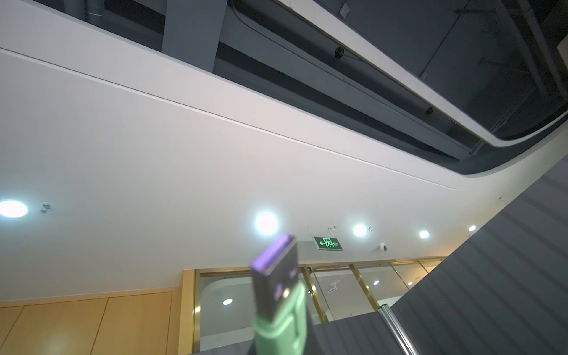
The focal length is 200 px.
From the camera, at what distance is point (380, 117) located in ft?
7.086

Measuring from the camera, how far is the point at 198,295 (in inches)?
72.15

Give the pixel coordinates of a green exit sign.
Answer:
[328,243]

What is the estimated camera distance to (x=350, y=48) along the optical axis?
1244mm

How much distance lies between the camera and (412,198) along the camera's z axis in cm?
249.5

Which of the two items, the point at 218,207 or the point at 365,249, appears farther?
the point at 365,249

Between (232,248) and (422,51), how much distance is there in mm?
2927

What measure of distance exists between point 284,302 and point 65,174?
5.372ft

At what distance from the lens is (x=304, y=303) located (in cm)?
8.0

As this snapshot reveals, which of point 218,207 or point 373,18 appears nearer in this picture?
point 218,207

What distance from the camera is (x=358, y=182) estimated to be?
199.1cm

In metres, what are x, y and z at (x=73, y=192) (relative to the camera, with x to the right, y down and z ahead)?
(-1.271, 0.089, 1.200)

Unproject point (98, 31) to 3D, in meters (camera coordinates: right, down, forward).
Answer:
(-0.810, -0.594, 0.867)

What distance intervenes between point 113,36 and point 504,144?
375.9 centimetres

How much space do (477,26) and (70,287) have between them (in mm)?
4726

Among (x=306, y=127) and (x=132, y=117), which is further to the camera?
(x=306, y=127)

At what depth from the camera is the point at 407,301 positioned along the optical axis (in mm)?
738

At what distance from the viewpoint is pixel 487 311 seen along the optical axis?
0.554m
